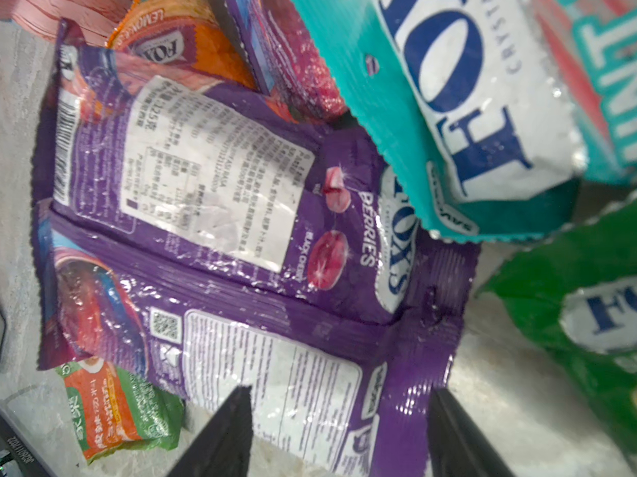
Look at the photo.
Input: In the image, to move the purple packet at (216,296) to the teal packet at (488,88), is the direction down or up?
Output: Up
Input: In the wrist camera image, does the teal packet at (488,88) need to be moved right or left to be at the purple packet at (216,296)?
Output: Left
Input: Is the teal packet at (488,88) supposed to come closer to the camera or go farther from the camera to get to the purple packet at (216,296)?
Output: Farther
